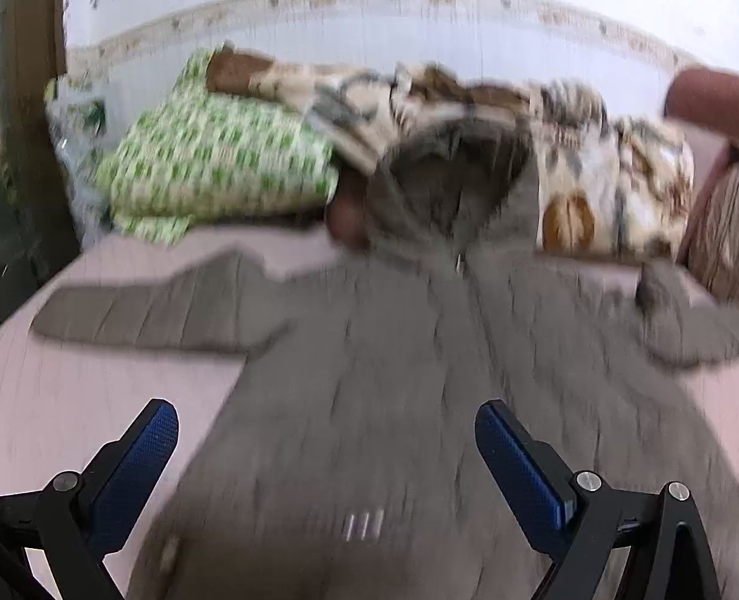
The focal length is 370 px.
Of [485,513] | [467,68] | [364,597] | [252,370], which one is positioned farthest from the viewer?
[467,68]

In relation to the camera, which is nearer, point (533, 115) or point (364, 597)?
point (364, 597)

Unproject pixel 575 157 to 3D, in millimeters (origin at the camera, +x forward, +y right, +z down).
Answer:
(629, 430, -285)

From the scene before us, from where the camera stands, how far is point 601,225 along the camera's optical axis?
59.1 centimetres

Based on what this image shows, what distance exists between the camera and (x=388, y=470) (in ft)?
0.814

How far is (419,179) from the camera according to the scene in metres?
0.536

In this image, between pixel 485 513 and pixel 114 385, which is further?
pixel 114 385

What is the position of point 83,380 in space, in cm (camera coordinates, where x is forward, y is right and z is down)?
(32.8, -33.0, 9.7)

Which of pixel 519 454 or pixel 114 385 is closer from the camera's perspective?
pixel 519 454

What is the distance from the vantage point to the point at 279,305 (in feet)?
1.334

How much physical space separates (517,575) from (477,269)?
0.427 m

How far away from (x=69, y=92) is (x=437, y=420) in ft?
3.608

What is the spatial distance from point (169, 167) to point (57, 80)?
0.555 meters

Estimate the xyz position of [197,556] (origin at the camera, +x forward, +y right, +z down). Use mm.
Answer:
(175, -105, 167)

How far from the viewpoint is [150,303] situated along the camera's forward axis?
1.444 ft

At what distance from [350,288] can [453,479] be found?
0.958ft

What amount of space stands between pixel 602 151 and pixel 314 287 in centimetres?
67.5

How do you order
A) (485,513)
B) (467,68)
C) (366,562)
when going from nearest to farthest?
(366,562) → (485,513) → (467,68)

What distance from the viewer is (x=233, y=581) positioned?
0.165 m

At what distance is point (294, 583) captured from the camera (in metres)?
0.171

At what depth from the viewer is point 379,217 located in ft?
1.783

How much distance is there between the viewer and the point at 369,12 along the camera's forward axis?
709 mm

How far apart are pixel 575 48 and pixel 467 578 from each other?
110.8cm
